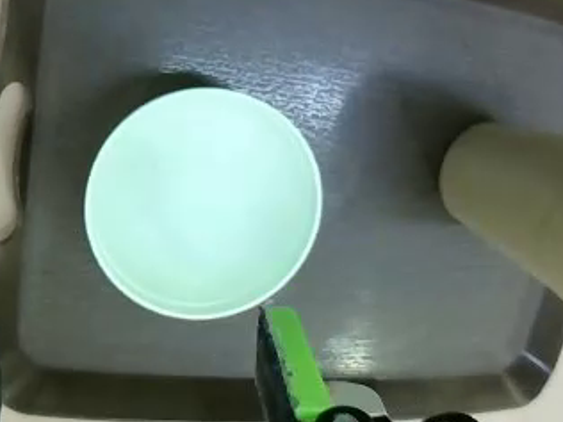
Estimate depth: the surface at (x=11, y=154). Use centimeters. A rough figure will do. around 32 cm
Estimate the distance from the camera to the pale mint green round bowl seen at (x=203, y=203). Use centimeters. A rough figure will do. around 31 cm
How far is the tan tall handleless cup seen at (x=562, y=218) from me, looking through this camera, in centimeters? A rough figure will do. around 28 cm
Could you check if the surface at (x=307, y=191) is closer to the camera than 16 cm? no
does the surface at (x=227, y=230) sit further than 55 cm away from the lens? no
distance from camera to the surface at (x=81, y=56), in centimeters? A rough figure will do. around 32 cm
